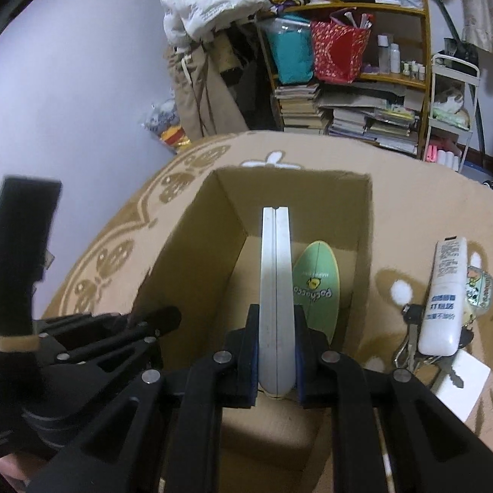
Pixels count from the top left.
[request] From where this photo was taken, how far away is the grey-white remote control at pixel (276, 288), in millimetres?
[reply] ~111 millimetres.
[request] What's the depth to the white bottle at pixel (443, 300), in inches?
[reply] ~6.9 inches.
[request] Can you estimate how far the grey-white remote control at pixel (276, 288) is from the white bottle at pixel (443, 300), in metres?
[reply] ~0.172 metres.
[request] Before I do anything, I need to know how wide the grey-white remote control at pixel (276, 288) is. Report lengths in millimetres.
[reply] ~16 millimetres.
